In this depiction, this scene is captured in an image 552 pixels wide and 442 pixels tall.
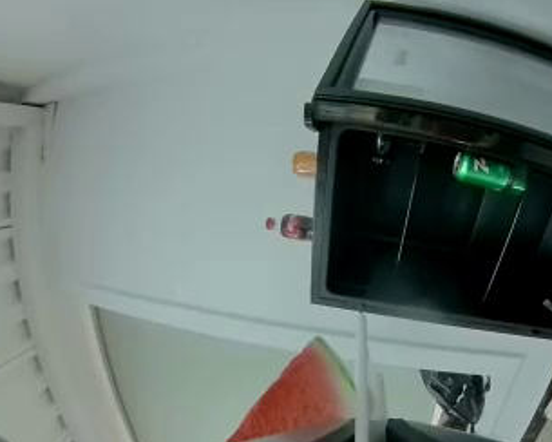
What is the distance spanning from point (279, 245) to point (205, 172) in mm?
382

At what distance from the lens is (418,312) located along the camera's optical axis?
498mm

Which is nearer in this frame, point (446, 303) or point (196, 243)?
point (446, 303)

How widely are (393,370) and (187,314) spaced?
0.955 m

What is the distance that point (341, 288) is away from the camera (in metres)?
0.582

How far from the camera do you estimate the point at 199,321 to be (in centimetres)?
122.8

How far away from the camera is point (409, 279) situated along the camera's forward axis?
0.582 meters

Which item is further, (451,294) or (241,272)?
(241,272)

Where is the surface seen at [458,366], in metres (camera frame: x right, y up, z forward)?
(0.686, -0.559, 0.791)

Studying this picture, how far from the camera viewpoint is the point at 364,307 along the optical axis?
0.550 meters

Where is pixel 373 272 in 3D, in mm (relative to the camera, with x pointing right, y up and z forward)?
(228, -119, 616)

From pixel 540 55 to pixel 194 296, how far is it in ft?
4.687

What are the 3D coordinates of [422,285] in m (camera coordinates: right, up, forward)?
(0.335, -0.143, 0.560)

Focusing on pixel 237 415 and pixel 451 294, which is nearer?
pixel 451 294

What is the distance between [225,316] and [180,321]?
269 millimetres

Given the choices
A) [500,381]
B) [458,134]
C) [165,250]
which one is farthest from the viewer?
[165,250]

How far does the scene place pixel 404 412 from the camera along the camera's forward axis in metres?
0.950

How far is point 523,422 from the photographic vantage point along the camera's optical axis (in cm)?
65.5

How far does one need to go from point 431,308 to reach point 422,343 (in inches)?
19.62

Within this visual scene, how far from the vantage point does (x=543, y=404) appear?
607 millimetres

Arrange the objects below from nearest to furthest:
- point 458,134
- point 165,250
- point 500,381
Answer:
1. point 458,134
2. point 500,381
3. point 165,250

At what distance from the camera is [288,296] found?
102.3 centimetres

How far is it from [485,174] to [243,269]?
879 mm
